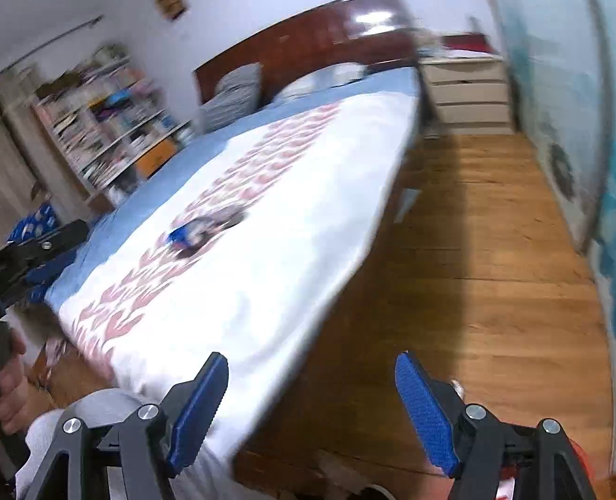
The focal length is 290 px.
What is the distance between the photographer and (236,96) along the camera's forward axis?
181.4 centimetres

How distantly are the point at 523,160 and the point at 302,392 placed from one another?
1.553 m

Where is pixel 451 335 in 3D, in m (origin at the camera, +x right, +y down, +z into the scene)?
(0.398, 0.227, 0.700)

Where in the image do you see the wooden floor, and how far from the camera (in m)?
(474, 266), 0.833 m

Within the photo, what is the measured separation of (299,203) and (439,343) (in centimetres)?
54.7

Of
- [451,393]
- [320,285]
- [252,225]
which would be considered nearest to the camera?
[451,393]

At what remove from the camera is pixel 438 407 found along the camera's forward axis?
0.072 m

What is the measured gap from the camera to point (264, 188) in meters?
0.646

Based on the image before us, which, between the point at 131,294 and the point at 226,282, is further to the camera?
the point at 131,294

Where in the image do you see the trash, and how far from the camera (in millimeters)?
(199, 233), 530 millimeters

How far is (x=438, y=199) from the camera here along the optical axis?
1.154 m

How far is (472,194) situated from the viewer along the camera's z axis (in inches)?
43.47

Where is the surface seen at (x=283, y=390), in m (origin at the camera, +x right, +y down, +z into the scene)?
(-0.025, 0.140, 0.263)

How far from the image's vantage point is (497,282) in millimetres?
754

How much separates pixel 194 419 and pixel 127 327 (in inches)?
14.33

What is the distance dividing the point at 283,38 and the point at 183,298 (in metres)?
2.123

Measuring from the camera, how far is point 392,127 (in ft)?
2.277

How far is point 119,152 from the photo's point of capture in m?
2.143

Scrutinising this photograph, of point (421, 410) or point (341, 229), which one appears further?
point (341, 229)
